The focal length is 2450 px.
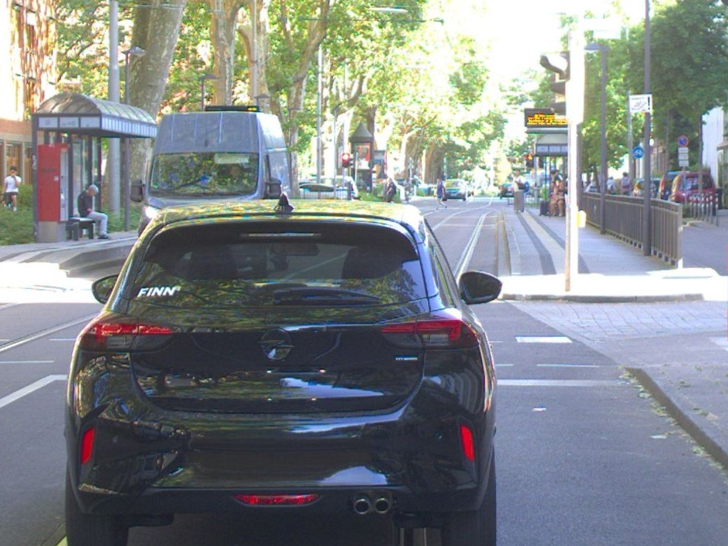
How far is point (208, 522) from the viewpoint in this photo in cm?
900

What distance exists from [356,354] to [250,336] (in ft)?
1.31

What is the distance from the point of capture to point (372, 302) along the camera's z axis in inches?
359

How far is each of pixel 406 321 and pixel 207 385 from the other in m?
0.77

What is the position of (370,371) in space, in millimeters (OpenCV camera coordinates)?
(23, 364, 9063)

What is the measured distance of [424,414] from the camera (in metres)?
9.10

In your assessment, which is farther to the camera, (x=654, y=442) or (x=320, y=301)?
(x=654, y=442)

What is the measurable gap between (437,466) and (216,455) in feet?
2.67

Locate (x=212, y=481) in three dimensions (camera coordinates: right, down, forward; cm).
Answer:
(-54, 74, 883)

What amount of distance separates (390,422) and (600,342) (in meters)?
14.7

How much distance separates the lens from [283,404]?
29.7ft

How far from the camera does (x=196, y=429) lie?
9007 mm

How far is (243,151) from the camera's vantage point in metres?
40.1

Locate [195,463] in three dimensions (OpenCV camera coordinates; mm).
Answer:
(-614, 692, 8974)

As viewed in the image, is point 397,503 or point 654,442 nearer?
point 397,503

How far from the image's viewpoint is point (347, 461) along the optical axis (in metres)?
8.97

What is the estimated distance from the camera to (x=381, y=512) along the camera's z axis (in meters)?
9.08

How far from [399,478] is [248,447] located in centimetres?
56

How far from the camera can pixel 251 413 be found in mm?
9051

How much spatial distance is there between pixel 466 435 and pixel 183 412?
105cm
